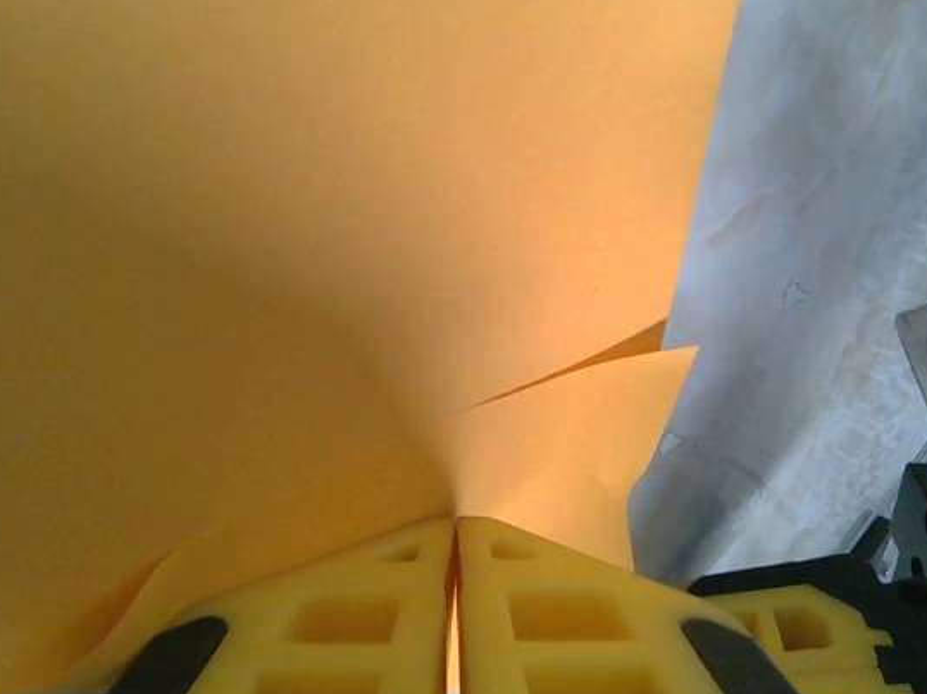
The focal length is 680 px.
does the paper near (304, 193) fall within 0.04 m of gripper tips
(Y/N)
Answer: N.
